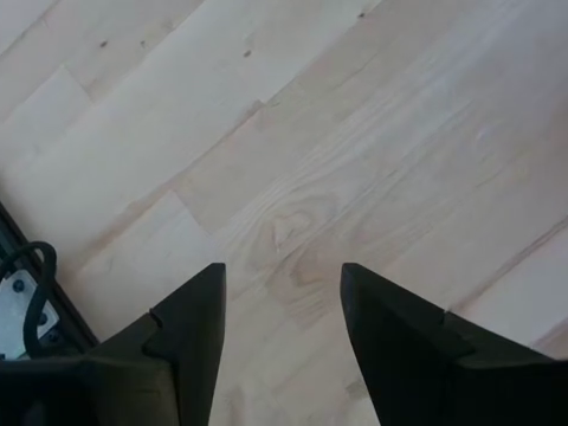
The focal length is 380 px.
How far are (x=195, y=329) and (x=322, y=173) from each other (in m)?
0.211

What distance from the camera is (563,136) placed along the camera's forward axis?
25.8 cm

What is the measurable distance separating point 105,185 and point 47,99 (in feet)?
0.290

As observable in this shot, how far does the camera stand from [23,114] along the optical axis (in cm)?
29.4

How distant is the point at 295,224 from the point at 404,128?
0.098 m

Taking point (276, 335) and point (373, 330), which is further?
point (276, 335)

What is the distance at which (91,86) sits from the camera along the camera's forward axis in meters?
0.290

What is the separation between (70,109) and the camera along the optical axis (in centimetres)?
29.1

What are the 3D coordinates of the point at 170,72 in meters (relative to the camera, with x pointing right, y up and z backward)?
(-0.086, 0.106, -0.285)

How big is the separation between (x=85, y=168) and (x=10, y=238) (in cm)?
7.7

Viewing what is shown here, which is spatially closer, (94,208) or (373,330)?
(373,330)

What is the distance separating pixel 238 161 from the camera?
0.906ft

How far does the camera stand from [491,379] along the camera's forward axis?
52 mm

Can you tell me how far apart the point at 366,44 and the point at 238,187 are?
0.134 meters

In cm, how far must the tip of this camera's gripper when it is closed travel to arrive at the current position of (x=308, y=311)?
16.2

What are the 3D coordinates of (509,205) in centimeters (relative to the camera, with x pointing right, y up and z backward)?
(14.4, 0.5, -25.8)

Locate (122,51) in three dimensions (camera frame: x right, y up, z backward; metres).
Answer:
(-0.127, 0.126, -0.290)

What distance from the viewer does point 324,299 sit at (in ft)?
0.866

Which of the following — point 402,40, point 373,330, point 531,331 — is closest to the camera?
point 373,330

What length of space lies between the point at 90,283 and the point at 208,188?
0.117 metres

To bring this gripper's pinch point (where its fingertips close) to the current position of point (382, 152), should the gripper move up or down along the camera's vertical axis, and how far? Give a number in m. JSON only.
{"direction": "up", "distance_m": 0.062}

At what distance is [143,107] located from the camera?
285 millimetres

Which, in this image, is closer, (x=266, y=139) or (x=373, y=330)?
(x=373, y=330)

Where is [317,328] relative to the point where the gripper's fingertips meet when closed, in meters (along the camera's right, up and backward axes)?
(0.022, -0.058, -0.153)

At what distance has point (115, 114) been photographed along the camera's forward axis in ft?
0.941

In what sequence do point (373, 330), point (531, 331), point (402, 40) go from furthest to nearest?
point (402, 40)
point (531, 331)
point (373, 330)

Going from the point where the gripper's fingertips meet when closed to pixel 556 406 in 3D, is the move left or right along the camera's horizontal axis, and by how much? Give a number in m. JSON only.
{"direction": "right", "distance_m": 0.028}
